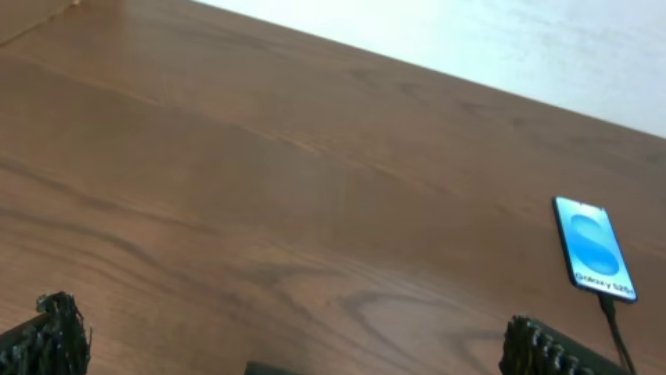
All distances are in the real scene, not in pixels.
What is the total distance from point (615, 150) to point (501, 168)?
0.262 m

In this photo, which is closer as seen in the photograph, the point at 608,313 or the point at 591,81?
the point at 608,313

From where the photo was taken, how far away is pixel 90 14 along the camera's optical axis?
2.452 feet

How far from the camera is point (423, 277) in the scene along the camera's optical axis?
0.511 m

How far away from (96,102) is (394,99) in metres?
0.462

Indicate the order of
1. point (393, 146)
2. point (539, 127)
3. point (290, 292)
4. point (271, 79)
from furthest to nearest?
point (539, 127) > point (271, 79) > point (393, 146) > point (290, 292)

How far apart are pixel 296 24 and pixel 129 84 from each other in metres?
0.358

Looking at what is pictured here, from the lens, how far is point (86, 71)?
631 millimetres

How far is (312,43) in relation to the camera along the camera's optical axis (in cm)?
84.3

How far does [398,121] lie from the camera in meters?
0.718

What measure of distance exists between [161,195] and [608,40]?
29.78 inches

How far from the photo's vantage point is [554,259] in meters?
0.581

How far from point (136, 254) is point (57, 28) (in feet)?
1.593

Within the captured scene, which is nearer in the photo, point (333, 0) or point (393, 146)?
point (393, 146)

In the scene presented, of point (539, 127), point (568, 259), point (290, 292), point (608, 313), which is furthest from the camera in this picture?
point (539, 127)

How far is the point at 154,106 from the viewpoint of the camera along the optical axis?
61.0 cm

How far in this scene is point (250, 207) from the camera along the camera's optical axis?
1.707ft

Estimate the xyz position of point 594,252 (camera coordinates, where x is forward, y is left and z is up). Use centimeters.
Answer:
(59.6, -32.7, -8.1)

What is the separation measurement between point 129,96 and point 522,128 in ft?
2.073

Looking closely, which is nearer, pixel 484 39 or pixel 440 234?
pixel 440 234

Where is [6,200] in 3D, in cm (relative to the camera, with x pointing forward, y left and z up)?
(44.4, 34.5, -1.4)

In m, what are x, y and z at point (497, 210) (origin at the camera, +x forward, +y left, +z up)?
(0.621, -0.217, -0.030)

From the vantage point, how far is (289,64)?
2.528 feet
